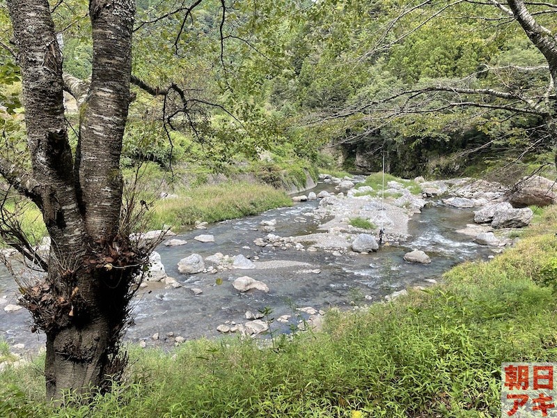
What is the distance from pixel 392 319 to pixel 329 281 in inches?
192

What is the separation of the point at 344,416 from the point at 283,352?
1135 millimetres

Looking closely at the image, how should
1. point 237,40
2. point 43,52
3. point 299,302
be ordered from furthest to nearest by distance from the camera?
point 299,302, point 237,40, point 43,52

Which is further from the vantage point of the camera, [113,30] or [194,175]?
[194,175]

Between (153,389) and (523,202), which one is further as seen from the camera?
(523,202)

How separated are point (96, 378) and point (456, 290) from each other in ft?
19.1

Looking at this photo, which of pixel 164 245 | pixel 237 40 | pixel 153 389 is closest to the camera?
pixel 153 389

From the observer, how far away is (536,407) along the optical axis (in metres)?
2.27

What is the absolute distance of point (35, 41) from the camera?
2094 millimetres

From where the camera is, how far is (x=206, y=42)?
4062 mm

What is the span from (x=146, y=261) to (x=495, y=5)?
4.92m

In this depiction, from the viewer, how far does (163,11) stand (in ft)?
12.7

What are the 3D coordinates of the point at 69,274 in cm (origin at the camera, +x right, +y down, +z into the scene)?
(-157, 49, 244)

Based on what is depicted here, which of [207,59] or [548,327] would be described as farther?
[207,59]

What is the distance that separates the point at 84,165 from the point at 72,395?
5.94ft

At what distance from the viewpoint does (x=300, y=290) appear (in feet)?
27.4

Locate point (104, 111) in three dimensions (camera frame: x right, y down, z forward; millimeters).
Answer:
(-1291, -722, 2400)

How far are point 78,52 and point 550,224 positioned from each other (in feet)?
68.5

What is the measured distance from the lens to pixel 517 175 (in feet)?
17.1

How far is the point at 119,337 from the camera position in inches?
120

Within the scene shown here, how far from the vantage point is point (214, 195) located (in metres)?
18.0

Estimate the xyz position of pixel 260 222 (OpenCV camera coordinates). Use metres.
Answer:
(-0.90, 0.66, 15.66)

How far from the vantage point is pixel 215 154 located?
3.66 m
